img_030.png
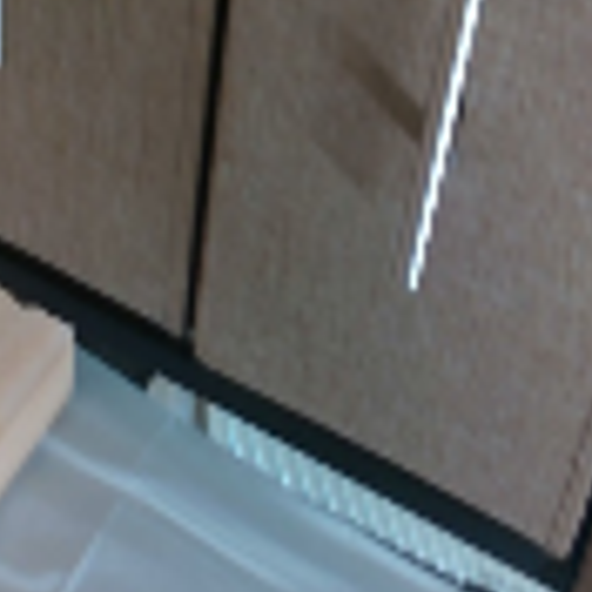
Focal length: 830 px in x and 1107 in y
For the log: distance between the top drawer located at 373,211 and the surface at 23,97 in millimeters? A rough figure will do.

203 millimetres

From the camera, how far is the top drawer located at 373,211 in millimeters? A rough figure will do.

390 millimetres

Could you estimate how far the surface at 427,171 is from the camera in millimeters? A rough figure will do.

355 millimetres

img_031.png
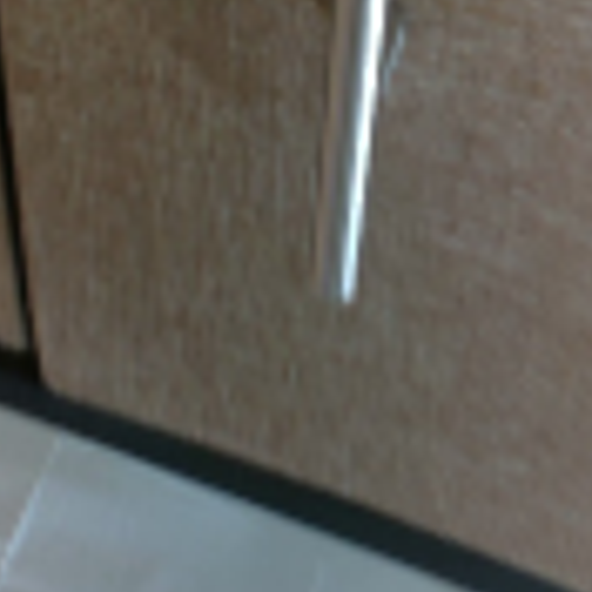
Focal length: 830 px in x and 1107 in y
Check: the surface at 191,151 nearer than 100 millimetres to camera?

No

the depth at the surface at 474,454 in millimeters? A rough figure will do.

260 millimetres

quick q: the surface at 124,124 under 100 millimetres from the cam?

No

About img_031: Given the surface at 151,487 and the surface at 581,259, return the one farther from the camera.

The surface at 151,487

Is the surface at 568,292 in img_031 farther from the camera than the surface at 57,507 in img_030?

No

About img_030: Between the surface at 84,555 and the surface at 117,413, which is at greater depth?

The surface at 117,413

